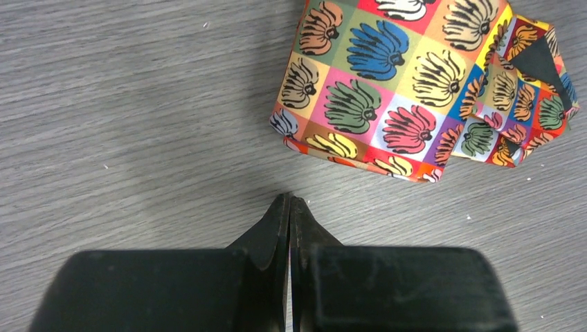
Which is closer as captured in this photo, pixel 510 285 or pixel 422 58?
pixel 422 58

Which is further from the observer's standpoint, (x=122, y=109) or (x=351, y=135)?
(x=122, y=109)

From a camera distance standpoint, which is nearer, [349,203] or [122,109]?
[122,109]

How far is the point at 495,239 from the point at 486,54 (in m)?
0.132

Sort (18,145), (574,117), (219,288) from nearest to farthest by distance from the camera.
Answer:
(219,288) → (18,145) → (574,117)

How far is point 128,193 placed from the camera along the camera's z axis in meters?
0.138

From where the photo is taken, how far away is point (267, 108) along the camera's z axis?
14.3cm

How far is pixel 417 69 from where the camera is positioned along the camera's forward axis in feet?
0.314

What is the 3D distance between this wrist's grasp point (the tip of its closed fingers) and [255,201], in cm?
1.6

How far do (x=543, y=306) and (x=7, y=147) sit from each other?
31.9 cm

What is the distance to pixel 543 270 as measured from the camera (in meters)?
0.196

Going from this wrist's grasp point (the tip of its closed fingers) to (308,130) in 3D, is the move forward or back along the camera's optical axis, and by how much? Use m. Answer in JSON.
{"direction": "back", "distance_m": 0.042}

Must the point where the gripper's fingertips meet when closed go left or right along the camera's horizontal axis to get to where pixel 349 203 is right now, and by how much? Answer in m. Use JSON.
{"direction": "right", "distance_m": 0.033}

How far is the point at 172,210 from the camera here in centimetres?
14.3

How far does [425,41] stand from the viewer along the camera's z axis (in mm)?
93

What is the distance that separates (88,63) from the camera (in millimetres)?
125

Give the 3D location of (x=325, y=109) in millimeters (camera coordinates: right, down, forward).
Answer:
(11, -20, 104)

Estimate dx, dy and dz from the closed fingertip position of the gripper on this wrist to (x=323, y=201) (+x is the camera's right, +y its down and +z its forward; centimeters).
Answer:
(1.9, 0.0, 0.8)

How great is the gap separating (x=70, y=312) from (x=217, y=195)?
4.61 inches

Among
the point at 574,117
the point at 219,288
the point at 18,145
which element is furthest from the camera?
the point at 574,117

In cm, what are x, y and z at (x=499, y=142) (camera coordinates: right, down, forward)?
(11.4, -1.3, 16.4)

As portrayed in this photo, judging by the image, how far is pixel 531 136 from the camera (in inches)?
6.39

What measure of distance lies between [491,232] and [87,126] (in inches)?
8.90

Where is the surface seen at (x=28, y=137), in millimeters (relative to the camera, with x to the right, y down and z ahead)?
(-113, -12, 126)

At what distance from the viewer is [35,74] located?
0.123 meters

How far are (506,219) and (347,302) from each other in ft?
0.650

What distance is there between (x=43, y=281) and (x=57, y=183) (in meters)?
0.048
